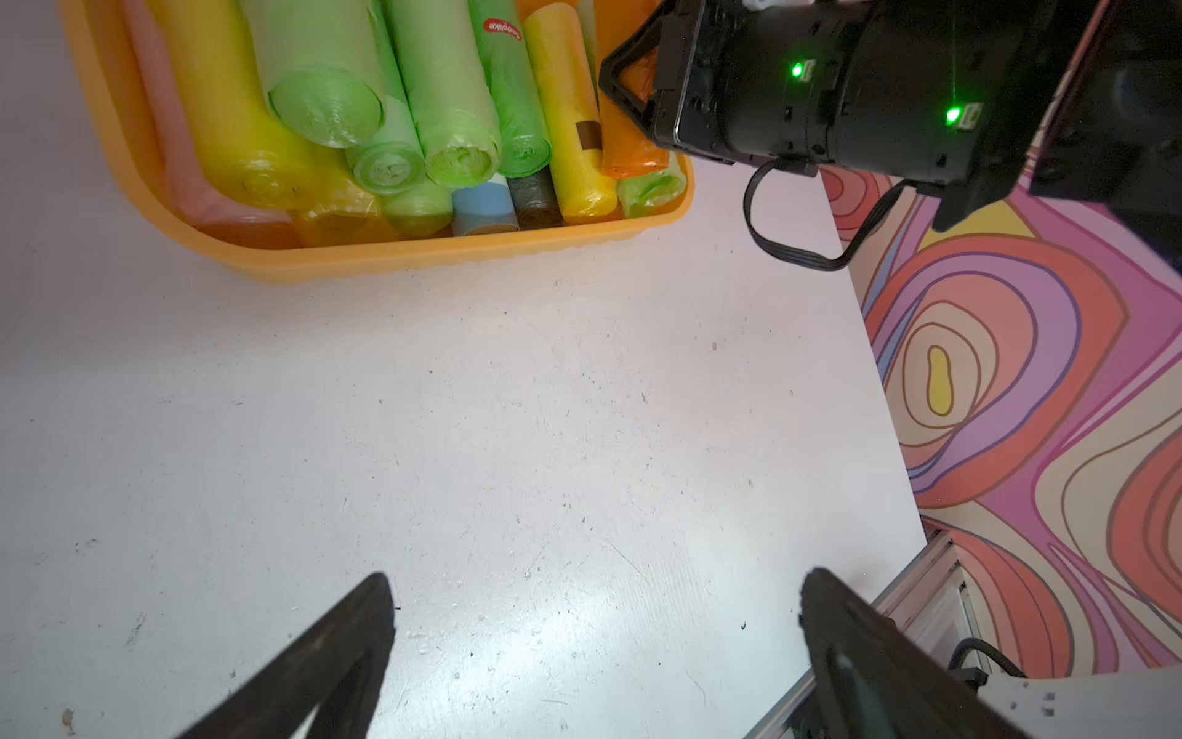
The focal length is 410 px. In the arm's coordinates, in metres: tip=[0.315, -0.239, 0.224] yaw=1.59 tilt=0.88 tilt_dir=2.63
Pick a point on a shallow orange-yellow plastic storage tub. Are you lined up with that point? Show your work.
Shallow orange-yellow plastic storage tub: pixel (104, 57)
Spot straight below the gripper: (424, 523)
Offset right in the picture ~ -0.161 m
Offset up in the picture ~ 0.189 m
Picture right, in the arm's axes = (cos(yaw), sin(yaw)) = (cos(1.59), sin(1.59)) = (-0.019, 1.000)
Picture up, in the arm's axes = (-sin(yaw), cos(yaw)) = (-1.000, -0.019)
Move = offset right * picture right + offset up * picture up = -0.161 * (-0.019, 1.000) + 0.189 * (-1.000, -0.019) = (-0.186, -0.165) m
Target = tip + move = (0.315, -0.239) + (-0.186, -0.165) = (0.129, -0.404) m
Length of the move = sqrt((-0.186)**2 + (-0.165)**2) = 0.249 m
Lined up (within 0.02 m)? 0.249 >= 0.02, so no
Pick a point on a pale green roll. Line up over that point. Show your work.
Pale green roll: pixel (388, 165)
Spot straight below the gripper: (424, 523)
Offset right in the picture ~ -0.051 m
Offset up in the picture ~ 0.178 m
Picture right, in the arm's axes = (cos(yaw), sin(yaw)) = (cos(1.59), sin(1.59)) = (-0.019, 1.000)
Picture up, in the arm's axes = (-sin(yaw), cos(yaw)) = (-1.000, -0.019)
Move = offset right * picture right + offset up * picture up = -0.051 * (-0.019, 1.000) + 0.178 * (-1.000, -0.019) = (-0.177, -0.054) m
Target = tip + move = (0.315, -0.239) + (-0.177, -0.054) = (0.138, -0.293) m
Length of the move = sqrt((-0.177)**2 + (-0.054)**2) = 0.185 m
Lined up to begin with (within 0.02 m)? 0.185 >= 0.02, so no
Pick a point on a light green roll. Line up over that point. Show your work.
Light green roll: pixel (453, 111)
Spot straight below the gripper: (424, 523)
Offset right in the picture ~ -0.024 m (as if seen from straight overhead; perspective puts the point's pixel right of the landing spot)
Offset up in the picture ~ 0.207 m
Picture right, in the arm's axes = (cos(yaw), sin(yaw)) = (cos(1.59), sin(1.59)) = (-0.019, 1.000)
Picture up, in the arm's axes = (-sin(yaw), cos(yaw)) = (-1.000, -0.019)
Move = offset right * picture right + offset up * picture up = -0.024 * (-0.019, 1.000) + 0.207 * (-1.000, -0.019) = (-0.207, -0.028) m
Target = tip + move = (0.315, -0.239) + (-0.207, -0.028) = (0.108, -0.267) m
Length of the move = sqrt((-0.207)**2 + (-0.028)**2) = 0.209 m
Lined up to begin with (within 0.02 m)? 0.209 >= 0.02, so no
